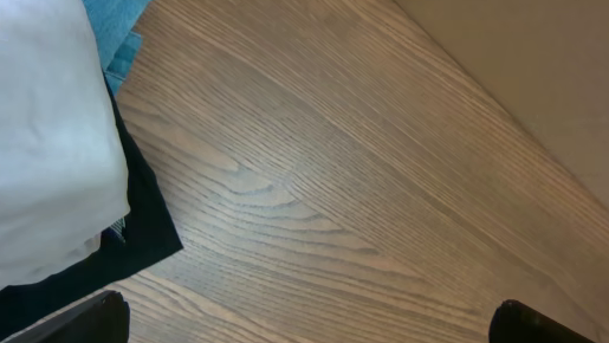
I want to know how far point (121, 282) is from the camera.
The depth is 325 mm.
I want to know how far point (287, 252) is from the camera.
The depth is 386 mm.
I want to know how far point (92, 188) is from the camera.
The depth is 221 mm.
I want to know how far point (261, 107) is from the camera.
The depth is 375 mm.
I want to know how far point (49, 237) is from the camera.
The depth is 209 mm.
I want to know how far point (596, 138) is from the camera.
The depth is 479 mm.
